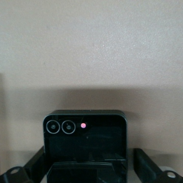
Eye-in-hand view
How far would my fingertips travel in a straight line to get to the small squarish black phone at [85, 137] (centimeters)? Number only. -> 5.0
